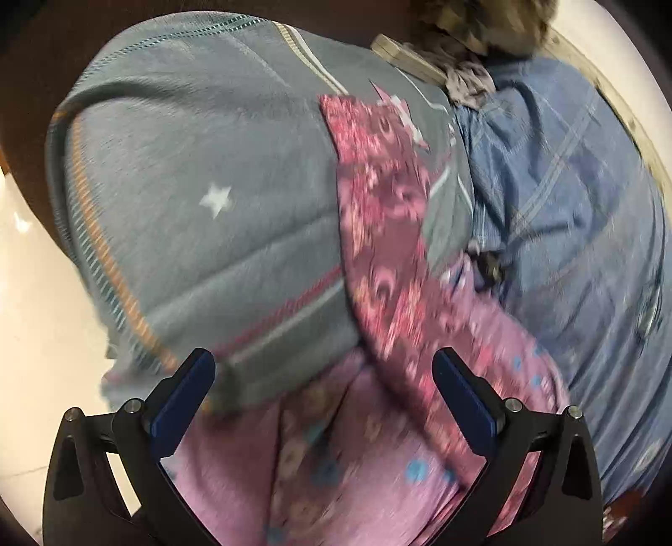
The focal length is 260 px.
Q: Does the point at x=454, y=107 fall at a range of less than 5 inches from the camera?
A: No
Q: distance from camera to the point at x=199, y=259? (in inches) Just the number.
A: 4.2
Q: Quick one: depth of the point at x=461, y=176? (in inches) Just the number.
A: 11.4
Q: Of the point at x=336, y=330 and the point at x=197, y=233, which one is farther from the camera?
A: point at x=336, y=330
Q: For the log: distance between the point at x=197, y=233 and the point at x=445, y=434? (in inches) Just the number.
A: 9.5
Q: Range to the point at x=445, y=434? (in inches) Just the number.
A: 7.1
